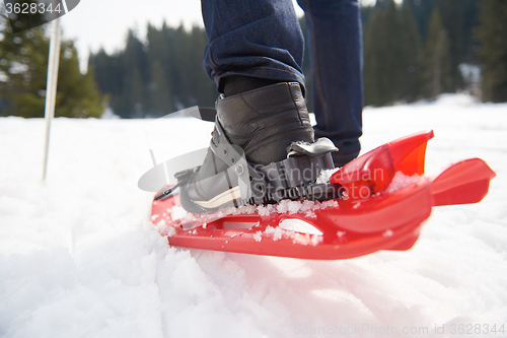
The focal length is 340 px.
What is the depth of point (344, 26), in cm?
75.9
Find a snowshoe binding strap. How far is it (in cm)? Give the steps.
Pixel: (273, 174)
Edges: (177, 174), (340, 186)
Size in the image = √((340 - 177)² + (186 - 174)²) = 163 px
Real size ≈ 25.2 cm
Depth = focal length · real size / size in the image = 340 · 25.2 / 163 = 52.6 cm
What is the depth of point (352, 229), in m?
0.44
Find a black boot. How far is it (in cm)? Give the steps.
Pixel: (250, 138)
Edges: (185, 207), (299, 85)
Size in the image = √((299 - 185)² + (207 - 85)²) = 167 px
Real size ≈ 26.7 cm
Depth = focal length · real size / size in the image = 340 · 26.7 / 167 = 54.4 cm
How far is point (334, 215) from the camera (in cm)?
46.5
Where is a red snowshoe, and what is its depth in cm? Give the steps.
Pixel: (340, 219)
Edges: (169, 241), (492, 177)
Size in the image = √((492 - 169)² + (241 - 177)²) = 329 px
Real size ≈ 43.9 cm
Depth = focal length · real size / size in the image = 340 · 43.9 / 329 = 45.4 cm
